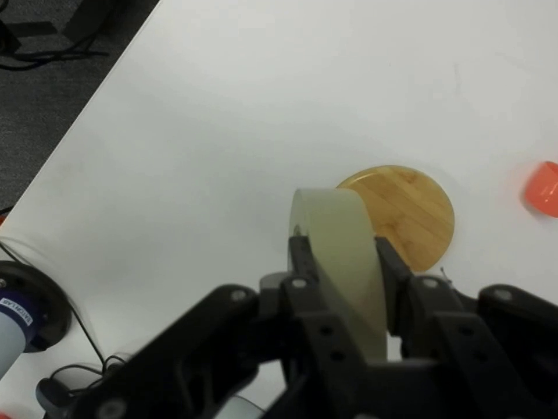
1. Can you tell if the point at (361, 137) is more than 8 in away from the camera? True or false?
True.
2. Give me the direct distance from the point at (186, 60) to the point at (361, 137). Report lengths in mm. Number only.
211
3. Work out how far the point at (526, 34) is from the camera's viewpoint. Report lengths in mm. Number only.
436
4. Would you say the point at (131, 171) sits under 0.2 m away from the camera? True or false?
False.
